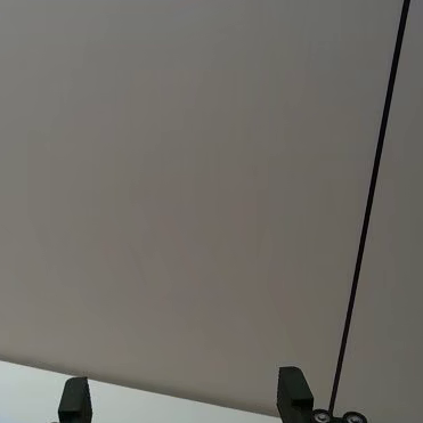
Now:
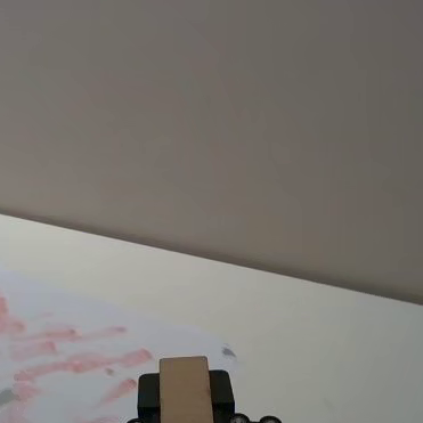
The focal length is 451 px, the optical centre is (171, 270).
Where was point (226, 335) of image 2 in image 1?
out of view
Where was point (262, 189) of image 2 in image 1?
[177, 331]
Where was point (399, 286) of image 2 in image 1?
hidden
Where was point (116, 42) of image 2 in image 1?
[60, 221]
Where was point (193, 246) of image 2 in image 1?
[123, 377]
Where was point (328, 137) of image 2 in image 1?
[222, 294]
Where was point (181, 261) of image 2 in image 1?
[113, 391]
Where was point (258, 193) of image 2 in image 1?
[173, 334]
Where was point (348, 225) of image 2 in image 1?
[244, 359]
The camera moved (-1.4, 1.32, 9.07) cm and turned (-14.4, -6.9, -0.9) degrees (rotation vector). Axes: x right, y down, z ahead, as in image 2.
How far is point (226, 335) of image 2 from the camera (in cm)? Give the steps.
Same point in image 1: out of view, so can't triangulate
Depth ≈ 34.6 cm
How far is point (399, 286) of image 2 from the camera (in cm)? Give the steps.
Same point in image 1: hidden, so can't triangulate
Depth ≈ 37.7 cm
